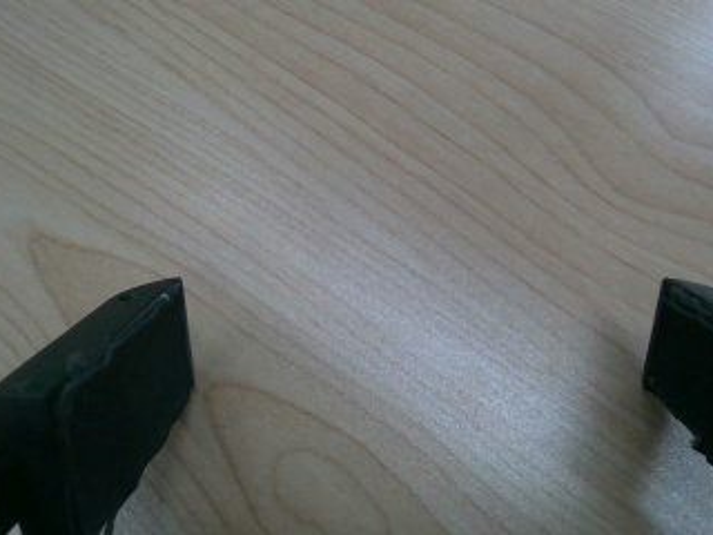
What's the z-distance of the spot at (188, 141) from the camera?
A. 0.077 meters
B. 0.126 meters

B

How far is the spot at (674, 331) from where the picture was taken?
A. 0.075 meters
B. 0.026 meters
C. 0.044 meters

A

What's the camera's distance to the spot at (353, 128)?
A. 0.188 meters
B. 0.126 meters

B

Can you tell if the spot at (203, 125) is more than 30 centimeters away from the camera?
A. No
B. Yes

A

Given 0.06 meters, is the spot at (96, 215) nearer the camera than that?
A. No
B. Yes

A

